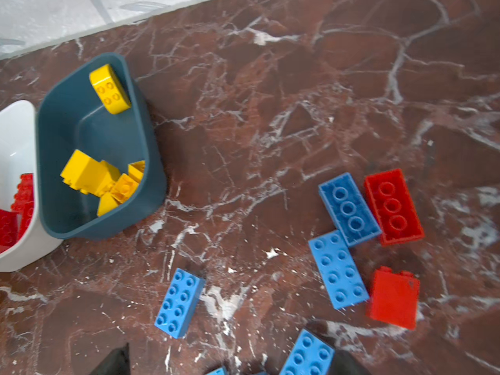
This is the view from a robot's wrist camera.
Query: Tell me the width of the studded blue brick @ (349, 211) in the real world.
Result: around 0.035 metres
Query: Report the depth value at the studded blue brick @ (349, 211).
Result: around 0.268 metres
